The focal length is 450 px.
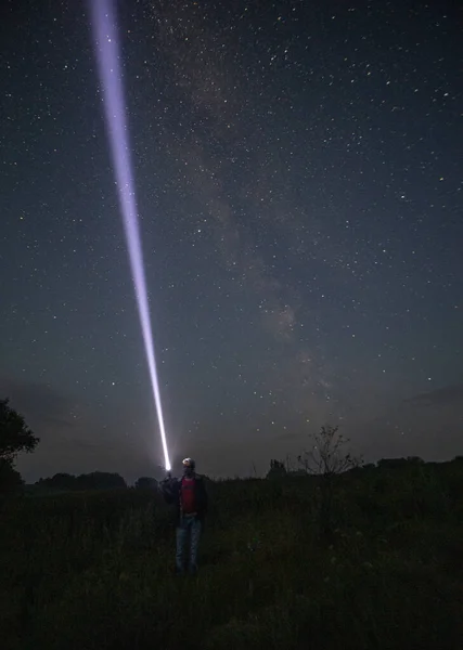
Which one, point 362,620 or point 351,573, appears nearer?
point 362,620

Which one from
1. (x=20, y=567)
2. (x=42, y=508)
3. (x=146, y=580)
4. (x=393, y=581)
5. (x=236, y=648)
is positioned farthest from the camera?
(x=42, y=508)

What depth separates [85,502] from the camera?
1315 centimetres

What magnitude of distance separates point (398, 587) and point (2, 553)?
7926mm

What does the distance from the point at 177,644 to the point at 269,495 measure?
897 centimetres

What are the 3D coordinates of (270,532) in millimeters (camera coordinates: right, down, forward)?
(786, 4182, 9000)

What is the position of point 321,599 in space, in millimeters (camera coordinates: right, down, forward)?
(897, 2739, 4453)

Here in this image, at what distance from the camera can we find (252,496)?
1279cm

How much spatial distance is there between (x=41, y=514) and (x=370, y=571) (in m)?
10.0

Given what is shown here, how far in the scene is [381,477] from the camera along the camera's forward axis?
492 inches

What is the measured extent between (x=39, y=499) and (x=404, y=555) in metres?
12.6

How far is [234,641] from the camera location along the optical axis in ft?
12.6

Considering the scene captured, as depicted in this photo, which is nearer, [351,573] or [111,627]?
[111,627]

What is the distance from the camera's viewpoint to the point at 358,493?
36.1ft

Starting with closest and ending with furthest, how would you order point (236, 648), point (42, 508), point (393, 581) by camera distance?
1. point (236, 648)
2. point (393, 581)
3. point (42, 508)

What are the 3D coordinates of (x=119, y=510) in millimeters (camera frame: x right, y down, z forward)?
(-3138, 5224, 12555)

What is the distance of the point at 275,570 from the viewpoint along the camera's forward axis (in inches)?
248

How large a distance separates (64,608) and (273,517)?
6.24 m

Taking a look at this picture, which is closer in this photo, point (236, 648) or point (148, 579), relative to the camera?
point (236, 648)

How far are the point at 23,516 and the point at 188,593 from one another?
8.33m

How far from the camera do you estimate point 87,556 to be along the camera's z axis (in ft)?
27.7

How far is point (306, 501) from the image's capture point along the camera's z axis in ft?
37.9

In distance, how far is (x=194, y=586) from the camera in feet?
19.7
